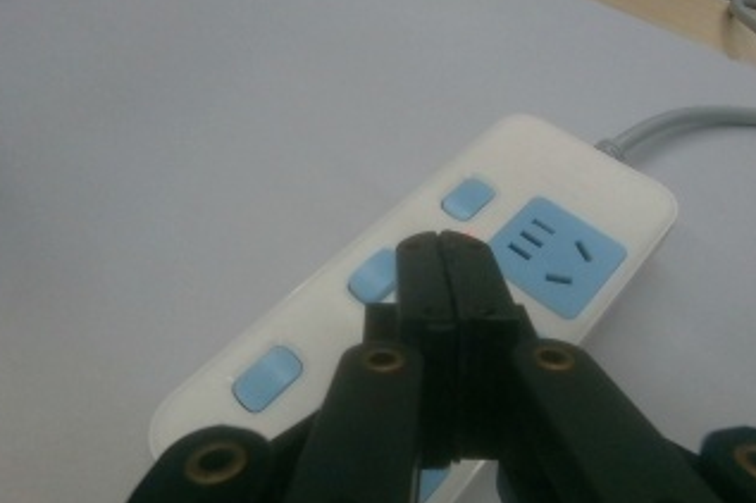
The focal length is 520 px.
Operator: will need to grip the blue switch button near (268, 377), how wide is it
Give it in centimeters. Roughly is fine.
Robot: 1
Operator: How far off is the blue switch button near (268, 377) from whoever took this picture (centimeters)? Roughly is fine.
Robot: 14
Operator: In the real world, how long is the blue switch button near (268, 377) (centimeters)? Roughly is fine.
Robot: 2
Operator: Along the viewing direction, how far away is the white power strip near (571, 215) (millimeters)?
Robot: 166
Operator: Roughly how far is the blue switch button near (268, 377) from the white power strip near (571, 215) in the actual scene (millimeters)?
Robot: 105
